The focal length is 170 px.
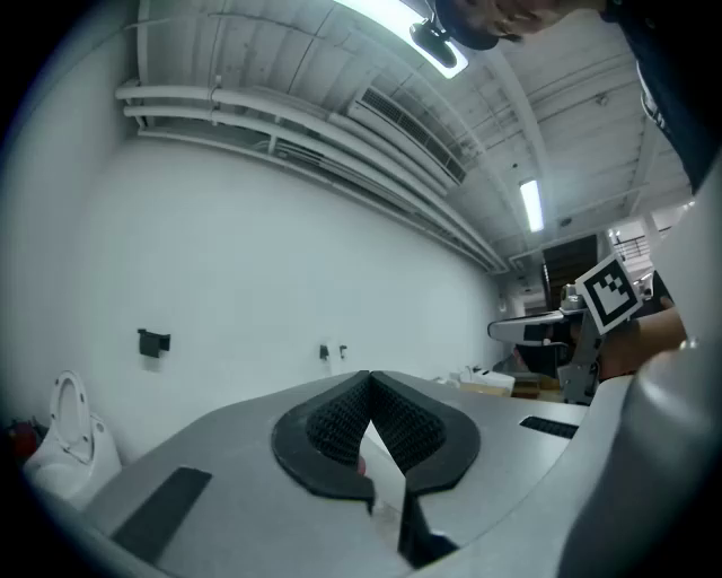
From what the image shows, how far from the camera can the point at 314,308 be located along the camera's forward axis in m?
1.20

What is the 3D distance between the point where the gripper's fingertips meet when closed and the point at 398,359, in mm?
1619

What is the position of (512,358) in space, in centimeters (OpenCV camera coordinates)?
(421.2, 198.4, 369.3)

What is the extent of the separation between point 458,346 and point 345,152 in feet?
9.35

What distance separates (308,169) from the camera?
1293mm

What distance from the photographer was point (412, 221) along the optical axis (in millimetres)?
2079

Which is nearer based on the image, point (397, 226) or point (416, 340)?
point (416, 340)

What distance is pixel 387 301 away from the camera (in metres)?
1.64

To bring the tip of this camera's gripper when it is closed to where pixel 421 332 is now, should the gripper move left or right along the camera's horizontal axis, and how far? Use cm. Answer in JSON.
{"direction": "right", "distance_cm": 65.2}

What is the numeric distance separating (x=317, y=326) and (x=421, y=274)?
148.8cm

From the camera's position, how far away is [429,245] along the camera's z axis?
2435 mm

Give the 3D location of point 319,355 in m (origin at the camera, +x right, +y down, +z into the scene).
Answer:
(-0.301, 0.462, 1.113)

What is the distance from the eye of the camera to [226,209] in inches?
36.74

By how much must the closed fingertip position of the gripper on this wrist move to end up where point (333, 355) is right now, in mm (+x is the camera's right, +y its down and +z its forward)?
(-218, 415, 1026)

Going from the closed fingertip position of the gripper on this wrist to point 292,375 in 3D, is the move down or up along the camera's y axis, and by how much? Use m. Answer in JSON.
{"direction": "down", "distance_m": 0.516}

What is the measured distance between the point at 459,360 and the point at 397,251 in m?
1.92

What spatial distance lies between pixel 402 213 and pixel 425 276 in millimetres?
857

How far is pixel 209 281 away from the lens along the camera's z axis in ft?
2.67

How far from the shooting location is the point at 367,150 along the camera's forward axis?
1.15 meters

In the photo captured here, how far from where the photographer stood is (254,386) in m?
0.84

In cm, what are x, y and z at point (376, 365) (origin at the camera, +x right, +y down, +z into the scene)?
(11.0, 66.6, 139.5)

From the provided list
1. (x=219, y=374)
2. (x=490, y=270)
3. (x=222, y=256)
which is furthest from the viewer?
(x=490, y=270)

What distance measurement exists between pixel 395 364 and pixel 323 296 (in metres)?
0.93

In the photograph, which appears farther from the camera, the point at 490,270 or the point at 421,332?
the point at 490,270

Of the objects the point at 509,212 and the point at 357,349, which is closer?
the point at 357,349

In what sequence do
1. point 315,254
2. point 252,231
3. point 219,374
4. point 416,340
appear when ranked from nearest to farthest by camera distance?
point 219,374 < point 252,231 < point 315,254 < point 416,340

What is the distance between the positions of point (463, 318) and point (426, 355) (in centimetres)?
127.8
